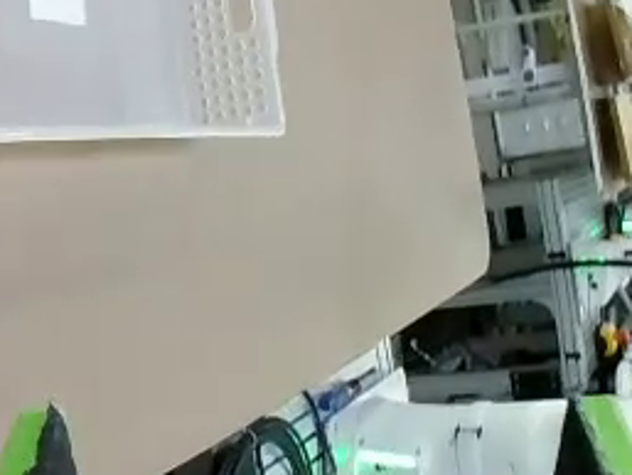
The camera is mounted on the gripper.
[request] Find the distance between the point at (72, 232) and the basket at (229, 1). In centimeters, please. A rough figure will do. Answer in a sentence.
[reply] The vector from the point at (72, 232) to the basket at (229, 1) has a length of 22 centimetres.
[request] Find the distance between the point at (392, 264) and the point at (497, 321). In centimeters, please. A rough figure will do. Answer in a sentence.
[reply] The vector from the point at (392, 264) to the point at (497, 321) has a length of 185 centimetres.
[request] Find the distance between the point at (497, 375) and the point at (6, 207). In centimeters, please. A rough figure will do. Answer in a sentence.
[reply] The vector from the point at (497, 375) to the point at (6, 207) has a length of 230 centimetres.
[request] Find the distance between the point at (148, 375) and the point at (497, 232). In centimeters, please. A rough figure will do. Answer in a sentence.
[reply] The vector from the point at (148, 375) to the point at (497, 232) has a length of 225 centimetres.
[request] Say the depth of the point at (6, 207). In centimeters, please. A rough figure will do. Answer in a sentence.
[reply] The image puts the point at (6, 207) at a depth of 49 centimetres.
